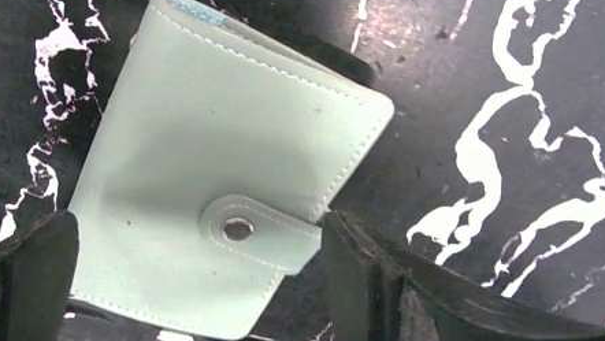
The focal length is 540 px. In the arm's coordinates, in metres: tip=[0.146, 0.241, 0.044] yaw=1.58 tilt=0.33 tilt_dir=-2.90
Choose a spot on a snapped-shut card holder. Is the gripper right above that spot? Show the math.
Snapped-shut card holder: at (227, 182)
Where the gripper would land: (203, 190)
Gap right in the picture: about 0.007 m
Gap up in the picture: about 0.003 m
Picture right, in the arm's axes = (cos(yaw), sin(yaw)) = (cos(1.58), sin(1.58)) = (-0.009, 1.000)
Picture up, in the arm's axes = (-sin(yaw), cos(yaw)) = (-1.000, -0.009)
Move = gap right * picture right + gap up * picture up = 0.007 * (-0.009, 1.000) + 0.003 * (-1.000, -0.009) = (-0.003, 0.007) m
Goal = tip + move = (0.146, 0.241) + (-0.003, 0.007) = (0.143, 0.248) m
Distance to move = sqrt((-0.003)^2 + 0.007^2) = 0.008 m
Lined up (within 0.02 m)? 0.008 < 0.02, so yes
